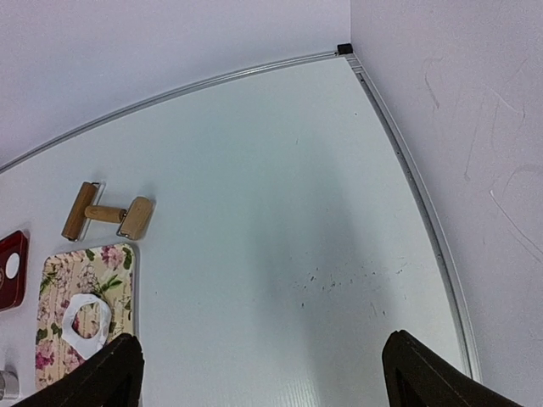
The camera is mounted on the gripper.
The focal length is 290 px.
Between the surface at (277, 371) and the surface at (55, 276), the one lying at greater depth is the surface at (55, 276).
Checking the surface at (152, 331) against the surface at (489, 210), the farther from the camera turns out to be the surface at (152, 331).
From where the picture was taken, the surface at (212, 389) is about 29 centimeters away.
